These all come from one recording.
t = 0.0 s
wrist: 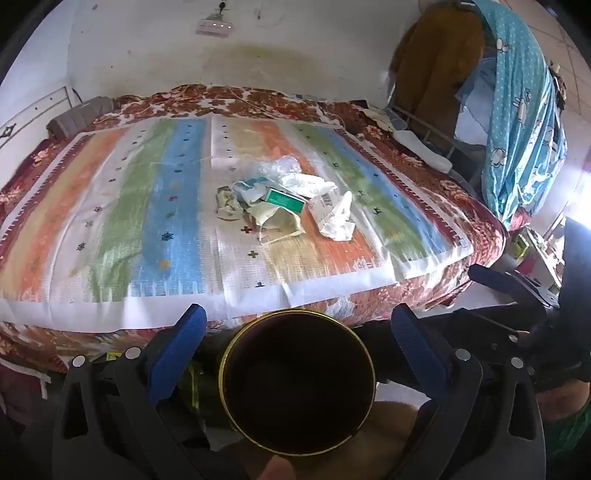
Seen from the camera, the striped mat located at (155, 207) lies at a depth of 39.3cm.
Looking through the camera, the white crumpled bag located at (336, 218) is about 42.6cm away.
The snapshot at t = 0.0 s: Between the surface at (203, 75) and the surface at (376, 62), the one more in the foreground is the surface at (203, 75).
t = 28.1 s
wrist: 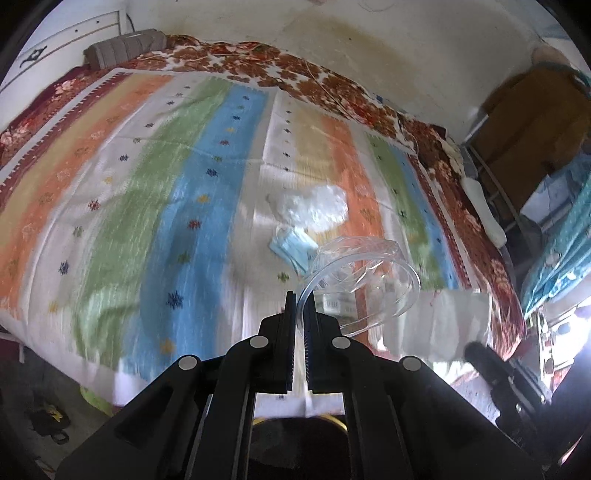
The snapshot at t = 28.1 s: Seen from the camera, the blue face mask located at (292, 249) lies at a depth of 34.2cm.
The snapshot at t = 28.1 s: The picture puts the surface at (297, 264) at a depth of 34.3cm.
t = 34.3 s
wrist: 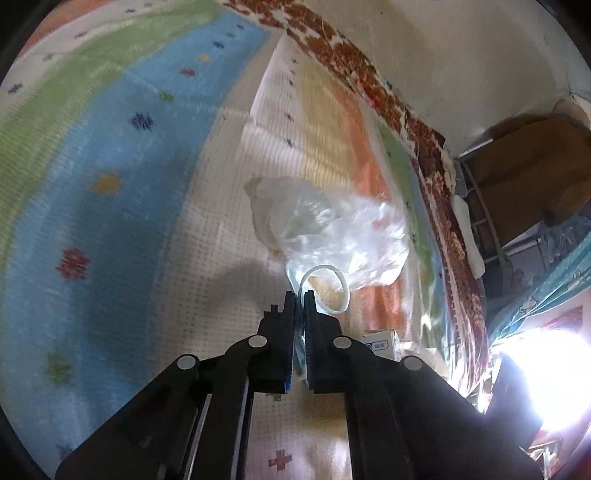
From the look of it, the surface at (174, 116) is 15.2cm from the camera.
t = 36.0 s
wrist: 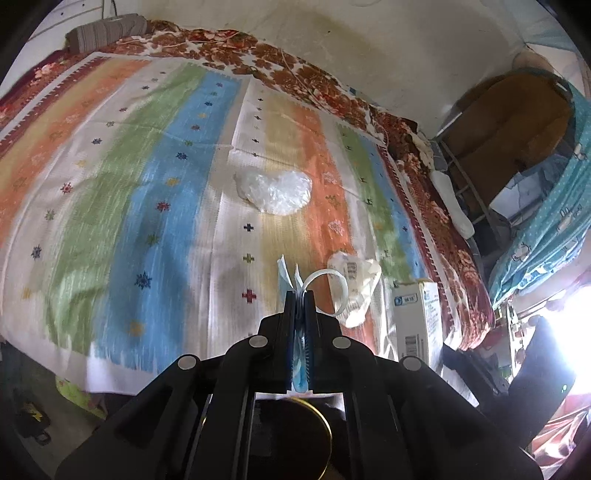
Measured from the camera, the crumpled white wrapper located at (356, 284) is 36.9cm away.
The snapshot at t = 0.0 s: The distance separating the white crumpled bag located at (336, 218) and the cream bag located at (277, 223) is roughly 11.2cm.
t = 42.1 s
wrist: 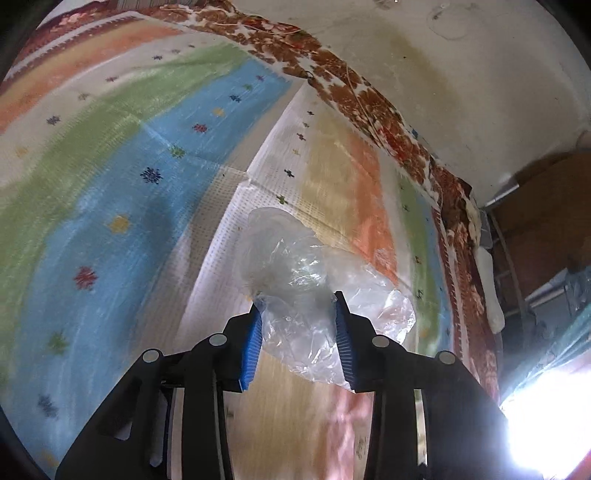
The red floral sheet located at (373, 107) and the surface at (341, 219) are 64.0cm apart.
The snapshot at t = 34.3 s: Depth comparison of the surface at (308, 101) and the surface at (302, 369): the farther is the surface at (308, 101).
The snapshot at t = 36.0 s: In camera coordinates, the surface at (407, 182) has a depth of 87.5cm.
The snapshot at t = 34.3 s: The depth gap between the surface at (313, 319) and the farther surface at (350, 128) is 27.7cm.
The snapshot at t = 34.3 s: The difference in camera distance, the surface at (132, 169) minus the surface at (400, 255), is -5.1cm.
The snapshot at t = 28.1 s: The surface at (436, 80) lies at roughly 79.7cm from the camera.
